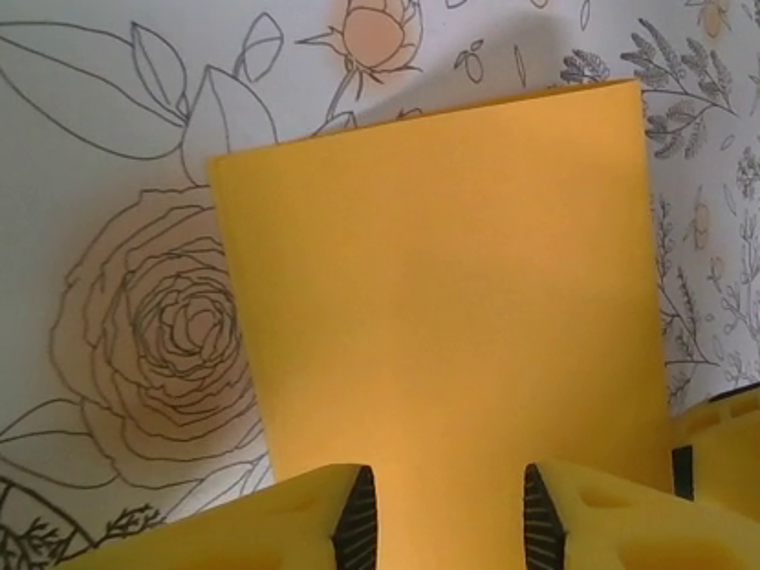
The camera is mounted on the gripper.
1. displacement to the thin orange-yellow paper sheet at (444, 272), fingertip origin, gripper axes
I need it in inches.
0.0 left / 0.5 up / 1.5 forward
